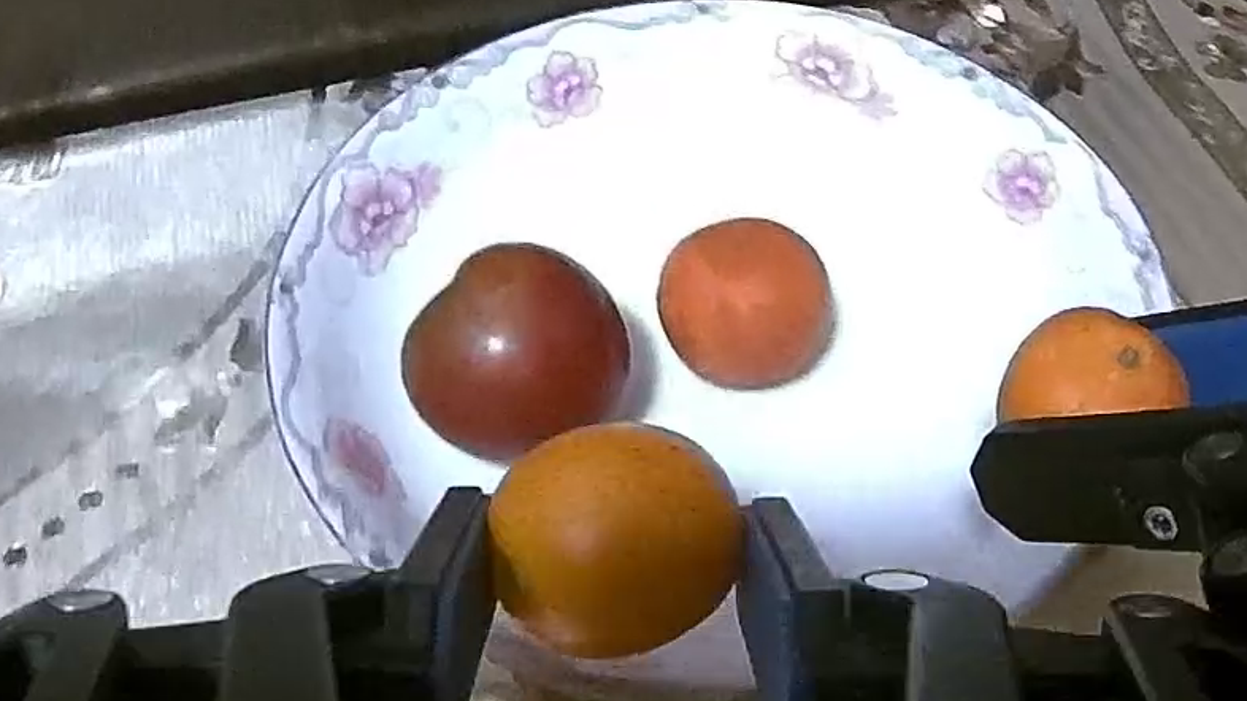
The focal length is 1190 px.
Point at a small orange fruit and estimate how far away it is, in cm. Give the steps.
Pixel: (744, 298)
Endpoints: (723, 220), (768, 389)
Size in pixels = √((768 − 723)² + (389 − 220)²) = 175 px
True size ≈ 3.5 cm
Distance from the camera = focal length × true size ÷ size in pixels = 1190 × 3.5 ÷ 175 = 23.8 cm
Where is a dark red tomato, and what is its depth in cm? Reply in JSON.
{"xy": [513, 349], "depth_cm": 21.1}
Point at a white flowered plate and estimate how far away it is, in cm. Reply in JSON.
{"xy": [930, 95], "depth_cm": 27.8}
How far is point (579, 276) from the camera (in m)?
0.222
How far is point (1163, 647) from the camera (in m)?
0.085
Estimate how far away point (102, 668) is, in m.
0.081
